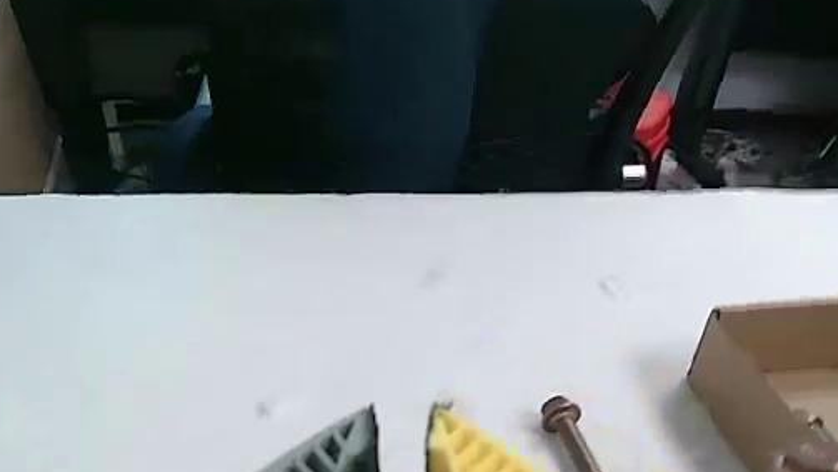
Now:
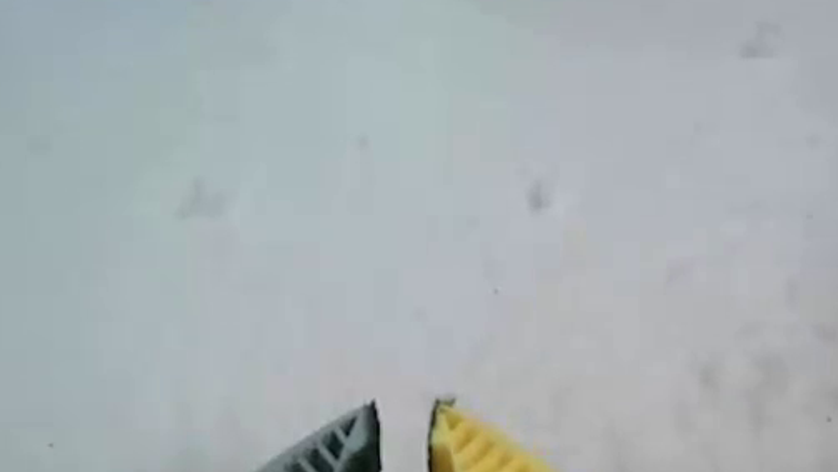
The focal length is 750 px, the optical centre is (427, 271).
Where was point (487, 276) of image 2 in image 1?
out of view
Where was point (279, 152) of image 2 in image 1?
[26, 384]
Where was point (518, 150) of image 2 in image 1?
[240, 369]
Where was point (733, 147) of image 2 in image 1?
[401, 358]
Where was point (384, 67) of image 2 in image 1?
[125, 301]
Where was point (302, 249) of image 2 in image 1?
[48, 471]
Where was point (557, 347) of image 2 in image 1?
out of view
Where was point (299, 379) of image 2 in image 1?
out of view
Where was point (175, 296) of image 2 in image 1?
out of view
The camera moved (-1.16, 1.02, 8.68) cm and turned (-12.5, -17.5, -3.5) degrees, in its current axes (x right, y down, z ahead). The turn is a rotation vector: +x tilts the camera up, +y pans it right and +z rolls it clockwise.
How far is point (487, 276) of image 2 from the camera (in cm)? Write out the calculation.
Match in image 1: out of view, so can't triangulate
Estimated depth ≈ 24.8 cm
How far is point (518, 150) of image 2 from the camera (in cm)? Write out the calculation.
Match in image 1: (240, 369)
Lens distortion: small
Without the rotation = (240, 369) rotated by (12.5, 17.5, 3.5) degrees = (473, 199)
Shift in y = 199 − 150 = 49 px
Pixels from centre = 199 − 271 = -72 px
Depth = (focal length × move down − pixels from centre × move ahead) / shift = (750 × 1.02 − (-72) × 8.68) / 49 = (765 − (-624.96)) / 49 = 1389.96 / 49 = 28.4 cm
